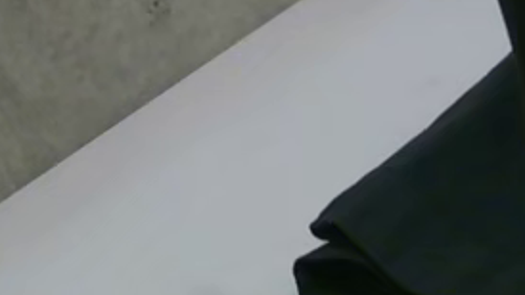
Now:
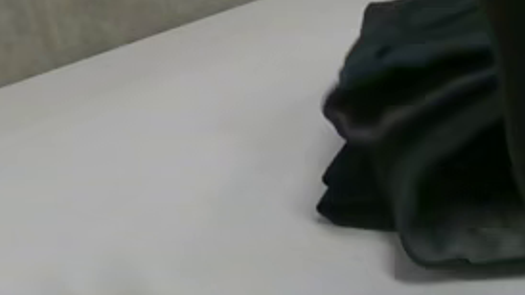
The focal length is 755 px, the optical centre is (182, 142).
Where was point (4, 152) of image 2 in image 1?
out of view
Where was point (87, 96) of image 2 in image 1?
[41, 230]
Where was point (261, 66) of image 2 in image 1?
[224, 148]
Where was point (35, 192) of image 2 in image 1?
out of view
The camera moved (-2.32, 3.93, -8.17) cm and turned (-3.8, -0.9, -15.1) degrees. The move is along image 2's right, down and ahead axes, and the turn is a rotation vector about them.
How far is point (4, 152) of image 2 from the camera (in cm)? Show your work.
In image 1: out of view, so can't triangulate
Depth by eye ≈ 56.0 cm
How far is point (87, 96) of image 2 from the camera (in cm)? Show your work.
In image 1: (41, 230)
Lens distortion: small
Corrected for the turn = (41, 230) rotated by (3.8, 0.9, 15.1) degrees = (42, 142)
Shift in y = 142 - 96 = 46 px
Pixels from centre = 142 - 142 = 0 px
Depth = (focal length × move down - pixels from centre × move ahead) / shift = (755 × 3.93 - 0 × (-8.17)) / 46 = (2967.15 - 0) / 46 = 2967.15 / 46 = 64.5 cm
